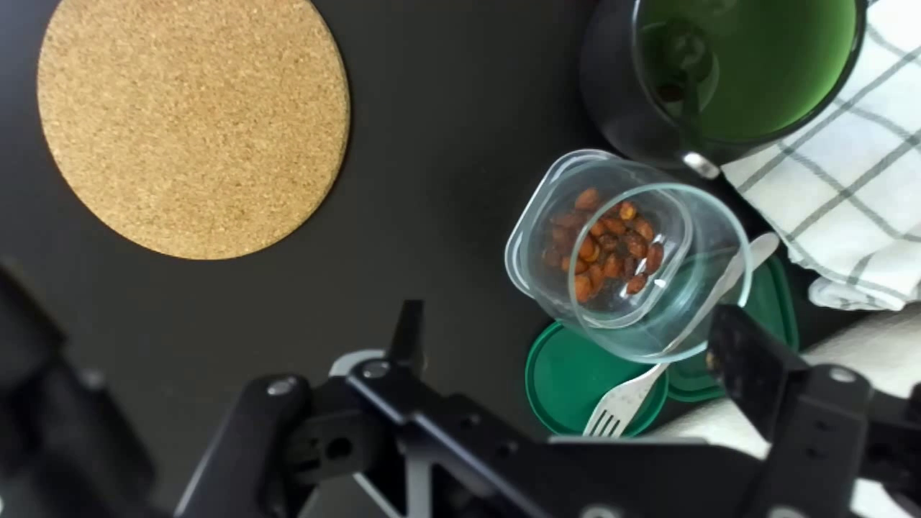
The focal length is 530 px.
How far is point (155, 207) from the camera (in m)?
0.326
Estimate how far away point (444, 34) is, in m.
0.309
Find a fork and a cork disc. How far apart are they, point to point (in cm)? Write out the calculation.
Fork: pixel (625, 399), depth: about 33.6 cm
Cork disc: pixel (194, 129), depth: about 31.7 cm
Difference in the image plane: about 31.3 cm
Depth difference = 33.6 - 31.7 = 1.9 cm
Total distance = sqrt(difference in the image plane^2 + depth difference^2) = sqrt(31.3^2 + 1.9^2) = 31.4 cm
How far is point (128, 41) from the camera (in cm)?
30.9
